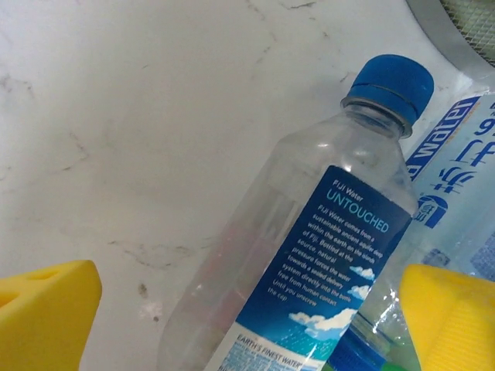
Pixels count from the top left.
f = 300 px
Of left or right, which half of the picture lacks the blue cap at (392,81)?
left
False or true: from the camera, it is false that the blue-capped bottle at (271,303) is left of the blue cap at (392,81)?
false
